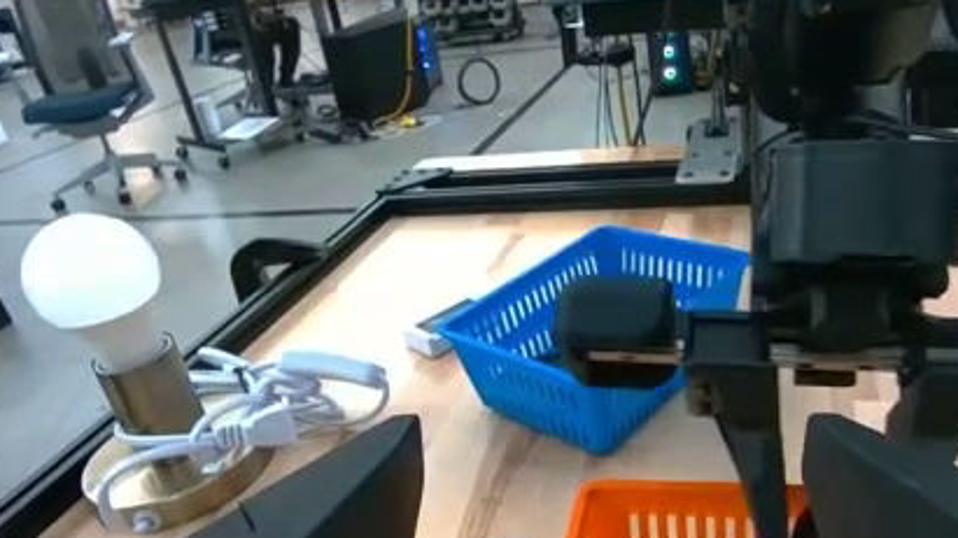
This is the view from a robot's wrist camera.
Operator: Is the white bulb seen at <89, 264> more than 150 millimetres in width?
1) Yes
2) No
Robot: 2
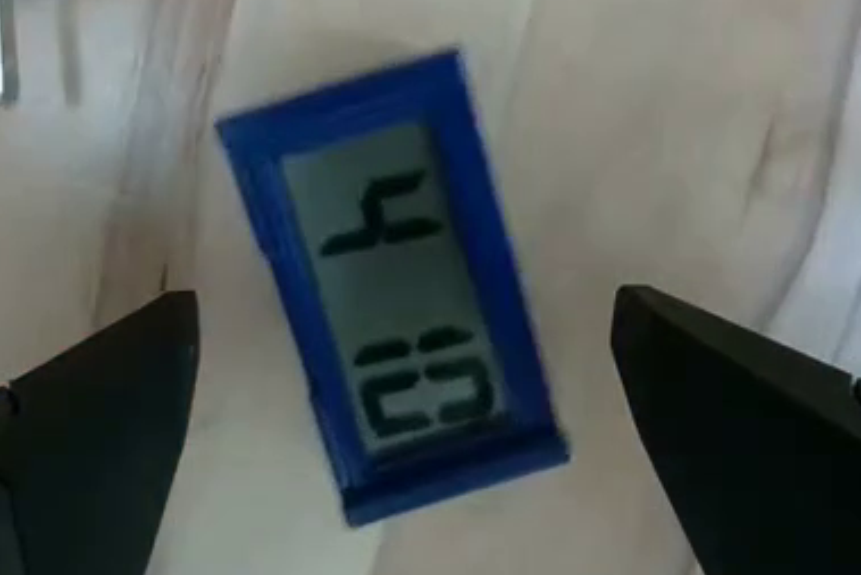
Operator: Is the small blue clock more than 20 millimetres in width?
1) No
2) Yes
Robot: 2
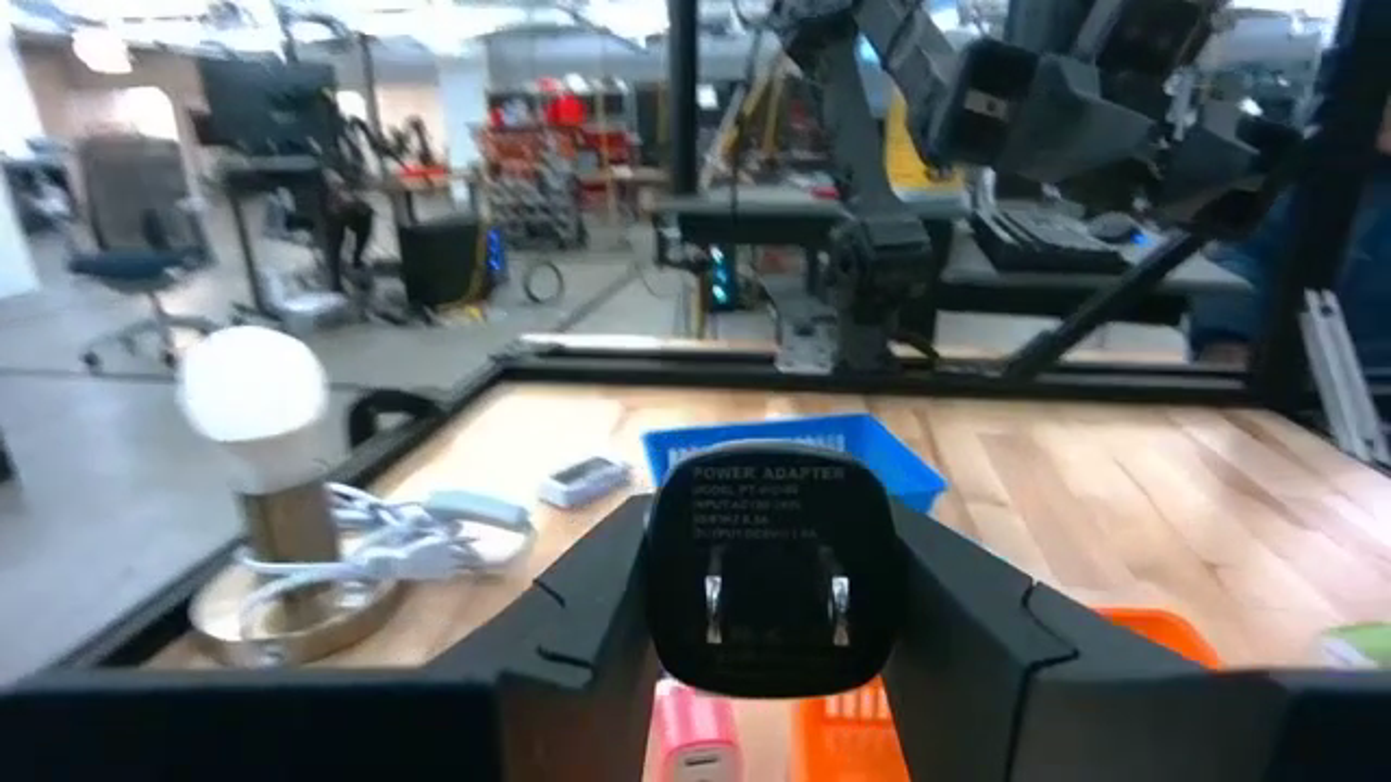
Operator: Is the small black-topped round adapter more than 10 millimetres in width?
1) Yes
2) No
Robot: 1
